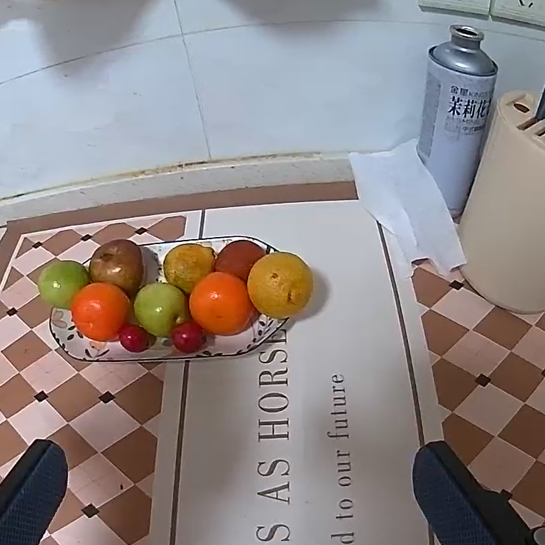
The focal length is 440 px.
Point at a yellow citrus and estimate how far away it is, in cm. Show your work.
Location: (279, 284)
Edge pixels: (248, 274), (311, 295)
Size in pixels = √((311 - 248)² + (295 - 274)²) = 66 px
Actual size ≈ 6.1 cm
Distance = focal length · actual size / size in pixels = 440 · 6.1 / 66 = 40.7 cm
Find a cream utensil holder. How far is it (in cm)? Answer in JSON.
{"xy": [540, 237], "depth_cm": 33.7}
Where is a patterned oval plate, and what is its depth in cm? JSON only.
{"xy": [235, 347], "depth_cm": 43.2}
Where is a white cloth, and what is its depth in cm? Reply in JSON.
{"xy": [412, 208], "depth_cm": 48.6}
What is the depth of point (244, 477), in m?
0.38
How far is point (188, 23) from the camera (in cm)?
40.0
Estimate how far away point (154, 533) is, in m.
0.36
